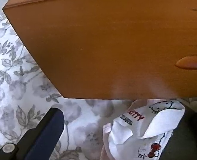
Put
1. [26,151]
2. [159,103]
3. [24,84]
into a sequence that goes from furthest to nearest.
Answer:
[24,84] → [159,103] → [26,151]

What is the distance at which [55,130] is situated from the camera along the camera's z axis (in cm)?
10.5

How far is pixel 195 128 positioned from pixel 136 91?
4.50 inches

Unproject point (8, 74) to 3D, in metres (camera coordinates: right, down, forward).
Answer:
(-0.250, -0.008, 0.457)

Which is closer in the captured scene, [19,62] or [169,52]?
[169,52]

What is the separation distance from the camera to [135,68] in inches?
6.46

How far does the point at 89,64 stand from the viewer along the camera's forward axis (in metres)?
0.169

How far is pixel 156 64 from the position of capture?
0.155m

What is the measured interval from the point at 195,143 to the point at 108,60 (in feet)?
0.569

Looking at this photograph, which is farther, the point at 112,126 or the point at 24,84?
the point at 24,84

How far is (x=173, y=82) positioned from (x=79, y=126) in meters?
0.220

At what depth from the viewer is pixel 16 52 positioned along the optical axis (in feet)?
1.625

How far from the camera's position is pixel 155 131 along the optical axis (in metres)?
0.216

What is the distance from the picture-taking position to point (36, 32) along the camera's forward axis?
0.141 metres

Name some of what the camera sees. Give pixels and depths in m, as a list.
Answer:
- white Hello Kitty garment (153,122): 0.217 m

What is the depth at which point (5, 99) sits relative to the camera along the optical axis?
41.6 centimetres

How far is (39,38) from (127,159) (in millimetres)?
188

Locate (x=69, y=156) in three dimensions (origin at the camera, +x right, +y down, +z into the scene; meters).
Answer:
(-0.058, 0.140, 0.316)
